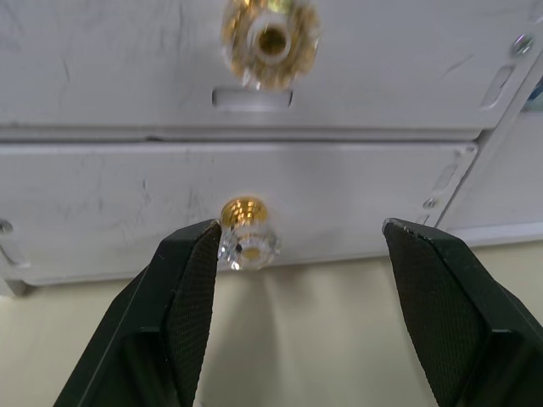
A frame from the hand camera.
What's the z-distance of the surface at (193, 259) from the camera? Answer: Around 0.070 metres.
The surface at (315, 32) — depth? Answer: I'd say 0.072 metres.
More than 0.061 metres between the camera and the surface at (331, 288)? Answer: Yes
Which is nearer to the camera, would you say: the surface at (312, 368) or the surface at (359, 45)? Answer: The surface at (359, 45) is closer to the camera.
Could you estimate how far the surface at (35, 105) is from the camera? Answer: 0.072 metres or so.
